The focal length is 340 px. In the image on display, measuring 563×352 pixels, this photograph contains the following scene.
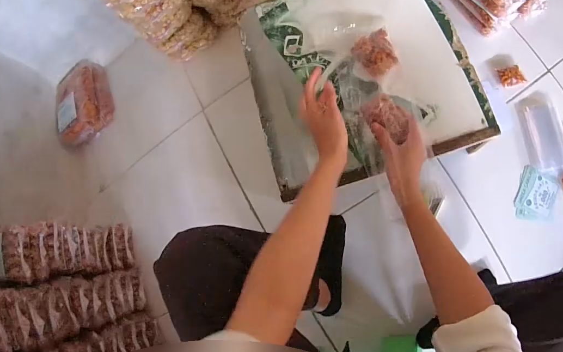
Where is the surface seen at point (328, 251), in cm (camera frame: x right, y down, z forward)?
(8.7, 14.1, 61.2)

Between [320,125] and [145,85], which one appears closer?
[320,125]

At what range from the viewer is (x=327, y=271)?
1.952ft

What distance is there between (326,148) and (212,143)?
1.446 ft

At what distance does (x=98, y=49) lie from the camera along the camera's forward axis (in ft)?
3.087

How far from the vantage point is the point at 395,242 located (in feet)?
2.152

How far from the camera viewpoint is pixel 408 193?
1.346 ft

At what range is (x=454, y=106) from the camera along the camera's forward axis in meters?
0.503

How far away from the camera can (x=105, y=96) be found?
3.018 ft

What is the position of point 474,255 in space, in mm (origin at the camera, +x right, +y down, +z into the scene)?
(400, 171, 600)

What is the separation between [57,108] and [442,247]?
1.104 meters

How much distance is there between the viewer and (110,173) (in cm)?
89.8

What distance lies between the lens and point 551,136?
1.876 feet

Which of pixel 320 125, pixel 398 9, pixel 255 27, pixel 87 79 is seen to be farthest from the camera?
pixel 87 79

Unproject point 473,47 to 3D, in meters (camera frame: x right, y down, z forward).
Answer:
(0.479, -0.322, 0.693)

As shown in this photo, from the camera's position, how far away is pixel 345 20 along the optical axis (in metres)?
0.558

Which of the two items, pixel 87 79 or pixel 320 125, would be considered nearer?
pixel 320 125

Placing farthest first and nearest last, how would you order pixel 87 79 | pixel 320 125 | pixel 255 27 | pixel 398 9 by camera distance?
pixel 87 79
pixel 255 27
pixel 398 9
pixel 320 125

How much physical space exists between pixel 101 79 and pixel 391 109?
0.922 metres

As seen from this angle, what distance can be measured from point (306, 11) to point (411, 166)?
1.212 feet

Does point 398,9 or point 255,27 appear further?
point 255,27

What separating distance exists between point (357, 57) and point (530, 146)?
0.449 meters

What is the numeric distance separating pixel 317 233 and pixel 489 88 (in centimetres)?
57.3
